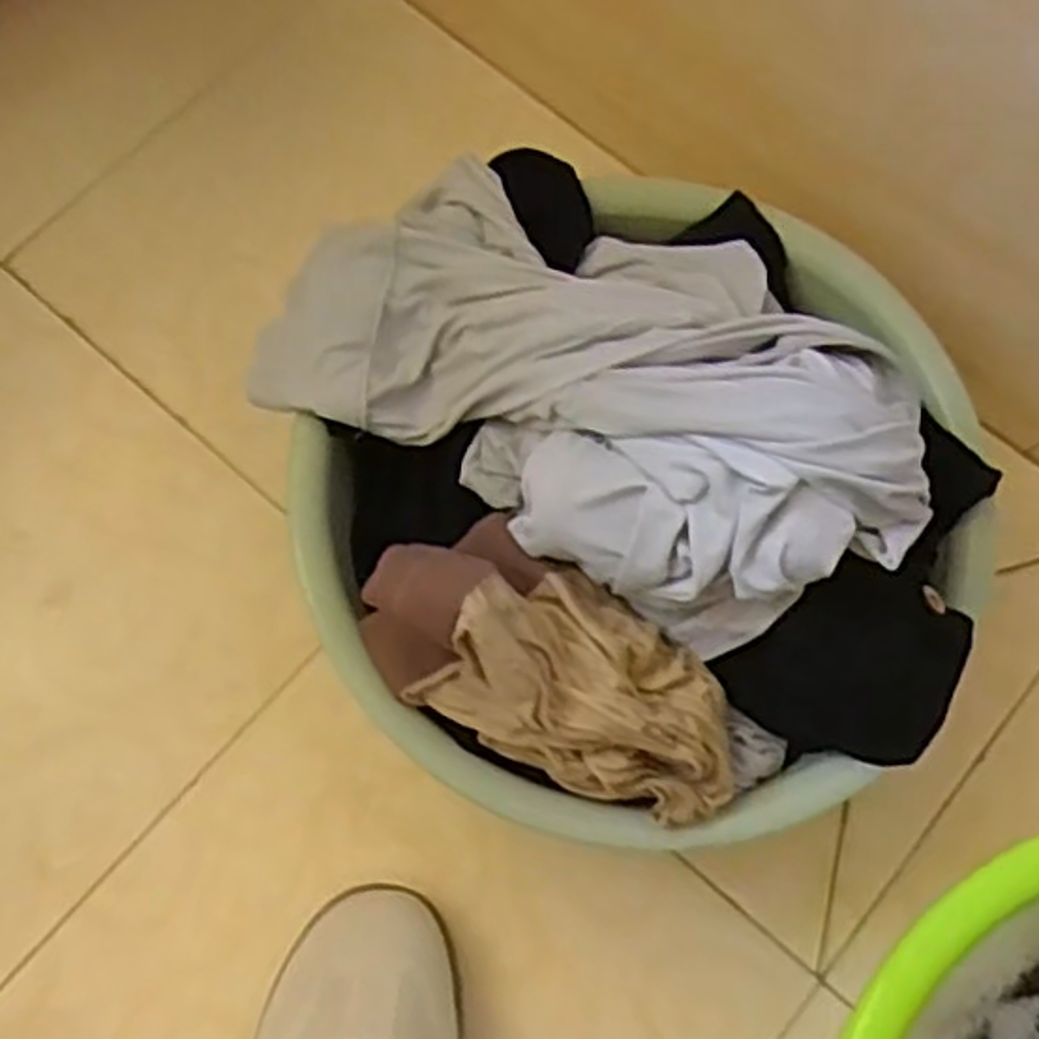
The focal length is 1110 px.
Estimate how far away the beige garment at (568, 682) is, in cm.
43.0
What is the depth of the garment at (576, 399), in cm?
48.5
